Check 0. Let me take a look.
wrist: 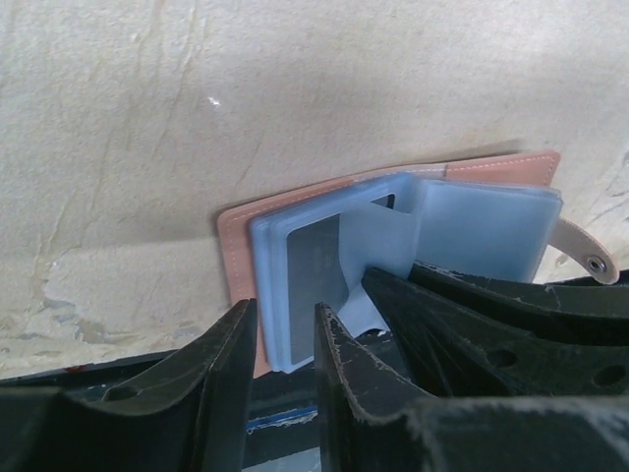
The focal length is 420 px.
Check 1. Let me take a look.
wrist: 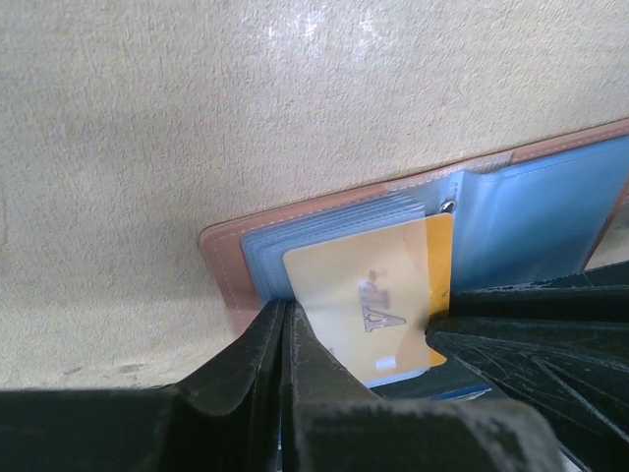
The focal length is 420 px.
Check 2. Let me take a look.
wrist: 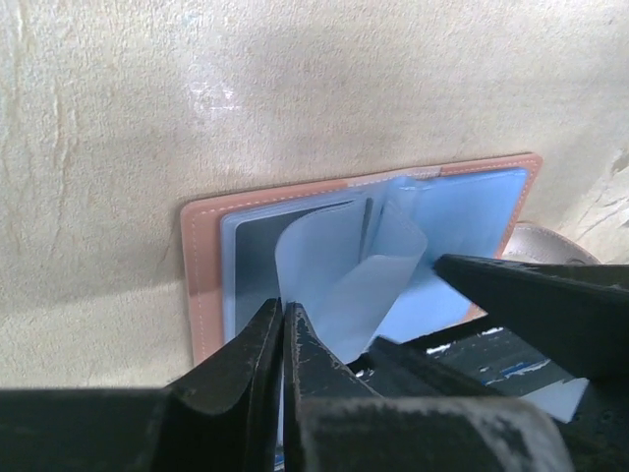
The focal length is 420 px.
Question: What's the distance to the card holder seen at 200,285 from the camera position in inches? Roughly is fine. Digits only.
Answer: 6

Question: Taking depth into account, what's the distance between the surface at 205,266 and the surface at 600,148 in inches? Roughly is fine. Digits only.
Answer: 8

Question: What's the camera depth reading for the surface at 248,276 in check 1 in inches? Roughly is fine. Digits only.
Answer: 5

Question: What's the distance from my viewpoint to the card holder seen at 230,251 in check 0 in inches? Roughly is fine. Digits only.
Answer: 7

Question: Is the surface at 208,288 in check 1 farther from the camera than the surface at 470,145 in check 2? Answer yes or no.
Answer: no

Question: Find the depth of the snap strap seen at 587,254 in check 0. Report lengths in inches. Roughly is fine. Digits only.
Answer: 9

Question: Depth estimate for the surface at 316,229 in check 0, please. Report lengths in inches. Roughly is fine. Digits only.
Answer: 7

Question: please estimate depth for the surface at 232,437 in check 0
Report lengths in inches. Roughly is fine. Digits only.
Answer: 3

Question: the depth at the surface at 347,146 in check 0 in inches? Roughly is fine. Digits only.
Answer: 7

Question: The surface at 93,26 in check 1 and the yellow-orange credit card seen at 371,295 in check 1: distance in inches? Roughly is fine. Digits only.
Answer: 4

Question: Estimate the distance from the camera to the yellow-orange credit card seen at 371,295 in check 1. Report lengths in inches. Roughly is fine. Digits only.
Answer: 6

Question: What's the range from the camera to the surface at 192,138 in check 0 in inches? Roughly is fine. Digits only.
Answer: 6

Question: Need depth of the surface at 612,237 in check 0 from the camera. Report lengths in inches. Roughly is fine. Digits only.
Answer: 12

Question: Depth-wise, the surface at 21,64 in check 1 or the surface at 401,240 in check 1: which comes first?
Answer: surface at 21,64 in check 1

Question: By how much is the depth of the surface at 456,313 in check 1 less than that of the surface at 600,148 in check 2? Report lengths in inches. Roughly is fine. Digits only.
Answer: 2

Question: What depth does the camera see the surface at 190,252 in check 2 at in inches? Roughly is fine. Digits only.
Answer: 6

